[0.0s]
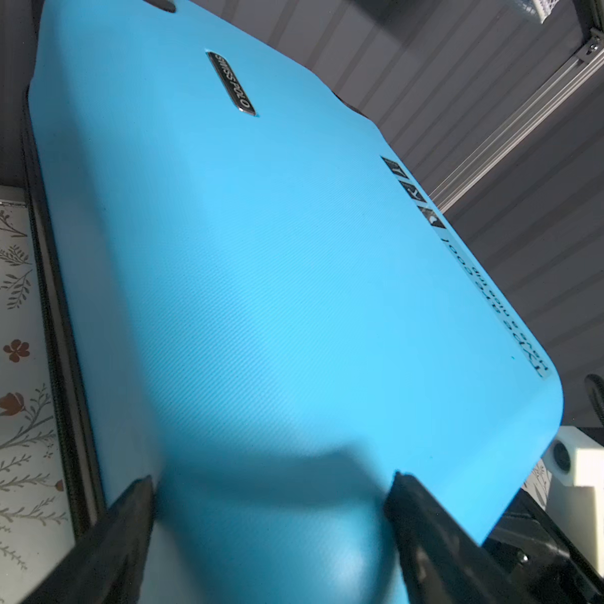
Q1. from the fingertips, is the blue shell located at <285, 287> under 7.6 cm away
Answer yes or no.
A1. Yes

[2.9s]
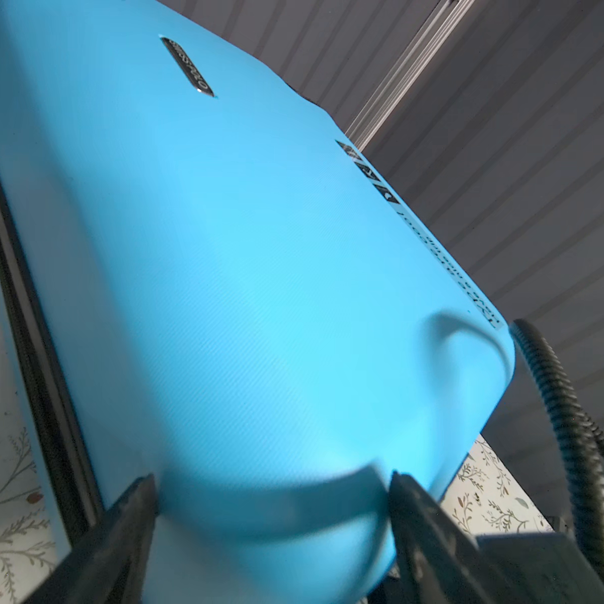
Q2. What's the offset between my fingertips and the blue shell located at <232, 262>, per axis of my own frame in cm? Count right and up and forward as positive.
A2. -1.1, 4.9, 4.2

